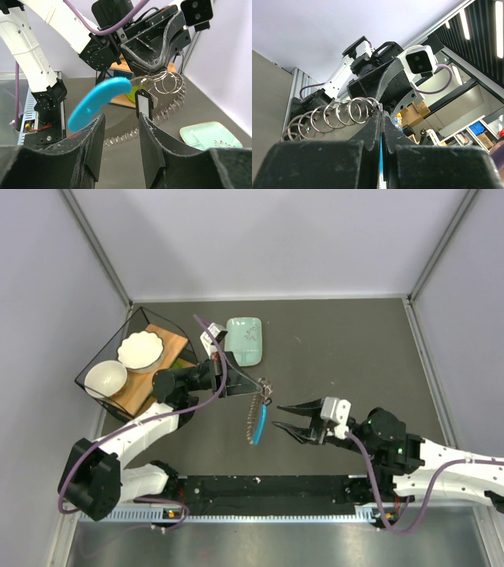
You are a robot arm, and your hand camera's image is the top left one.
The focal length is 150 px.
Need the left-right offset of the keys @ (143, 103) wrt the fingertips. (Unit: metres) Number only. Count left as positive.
-0.022

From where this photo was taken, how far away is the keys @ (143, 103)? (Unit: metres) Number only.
0.161

